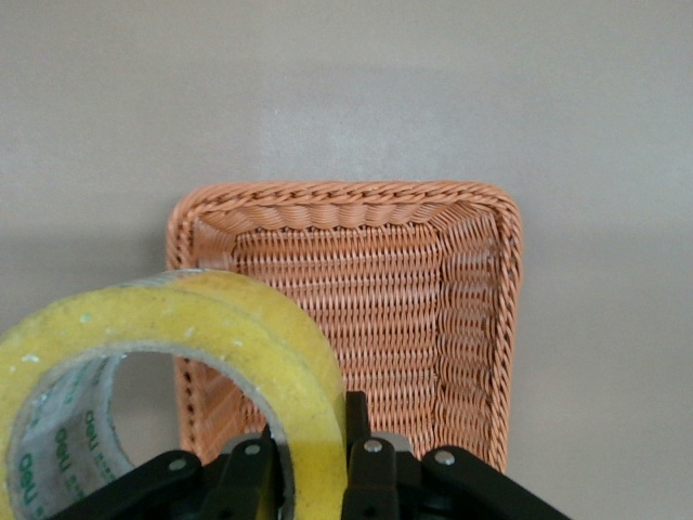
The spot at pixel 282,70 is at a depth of three hundred fifteen millimetres.
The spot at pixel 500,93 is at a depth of three hundred forty-eight millimetres.
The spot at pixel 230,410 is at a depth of three hundred thirty millimetres.
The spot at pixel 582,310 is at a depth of three hundred ninety-four millimetres.
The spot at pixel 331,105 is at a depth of three hundred twenty-five millimetres.
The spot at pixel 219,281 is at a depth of one hundred thirty millimetres.
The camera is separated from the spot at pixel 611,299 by three hundred ninety-eight millimetres.
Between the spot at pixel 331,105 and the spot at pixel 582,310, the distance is two hundred ninety-six millimetres.
